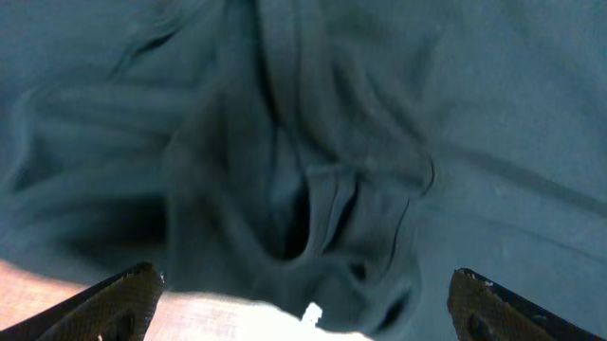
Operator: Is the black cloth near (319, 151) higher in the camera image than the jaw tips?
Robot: yes
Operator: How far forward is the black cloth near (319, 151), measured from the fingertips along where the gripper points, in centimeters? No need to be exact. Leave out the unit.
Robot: 10
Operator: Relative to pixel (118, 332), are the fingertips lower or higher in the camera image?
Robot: higher
